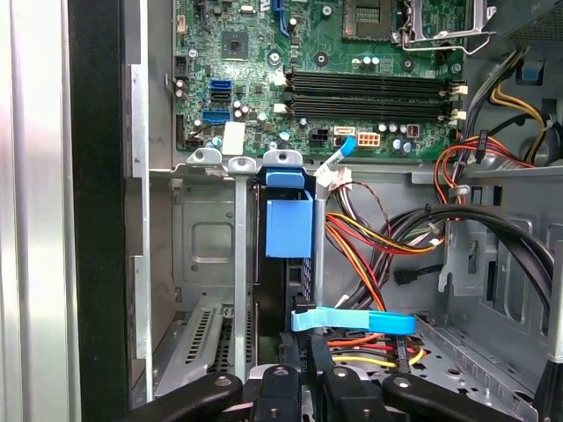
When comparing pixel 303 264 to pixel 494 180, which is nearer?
pixel 303 264

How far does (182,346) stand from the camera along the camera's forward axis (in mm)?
226

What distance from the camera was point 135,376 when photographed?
0.476 feet

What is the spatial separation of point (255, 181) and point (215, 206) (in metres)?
0.154

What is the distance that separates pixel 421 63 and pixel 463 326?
23.0 centimetres

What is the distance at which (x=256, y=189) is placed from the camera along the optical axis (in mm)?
159

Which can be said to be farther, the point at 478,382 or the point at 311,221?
the point at 478,382

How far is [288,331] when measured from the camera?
6.44 inches

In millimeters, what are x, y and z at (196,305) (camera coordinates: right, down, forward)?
(-75, 80, 308)

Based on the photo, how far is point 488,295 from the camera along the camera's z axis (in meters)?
0.327

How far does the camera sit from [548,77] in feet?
1.041

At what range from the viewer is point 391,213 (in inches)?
12.54

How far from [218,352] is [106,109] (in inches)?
6.41

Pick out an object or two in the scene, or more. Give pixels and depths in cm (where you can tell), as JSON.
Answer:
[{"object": "flat blue cable", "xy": [352, 321]}, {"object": "green motherboard", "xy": [333, 62], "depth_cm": 29.1}, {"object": "disk", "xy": [288, 230], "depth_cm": 15.7}]

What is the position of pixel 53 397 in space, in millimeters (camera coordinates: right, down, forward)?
(-208, 166, 314)

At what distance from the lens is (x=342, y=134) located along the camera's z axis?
29.0 cm

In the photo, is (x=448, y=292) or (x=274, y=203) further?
(x=448, y=292)

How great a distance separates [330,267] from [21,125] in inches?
11.61
